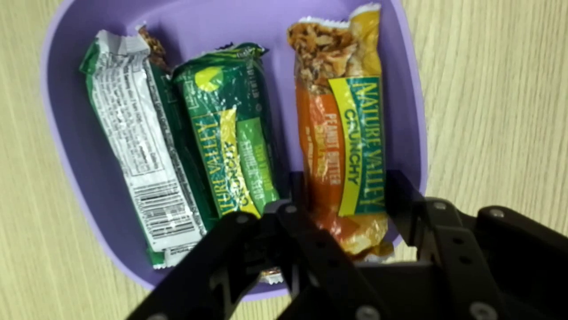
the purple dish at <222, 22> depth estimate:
17.7 cm.
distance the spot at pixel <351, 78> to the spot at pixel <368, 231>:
7.3 cm.
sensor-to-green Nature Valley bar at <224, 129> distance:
16.4 cm.
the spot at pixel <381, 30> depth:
16.4 cm.
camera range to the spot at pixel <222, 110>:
16.2 cm.
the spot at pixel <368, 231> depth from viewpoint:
15.6 cm.
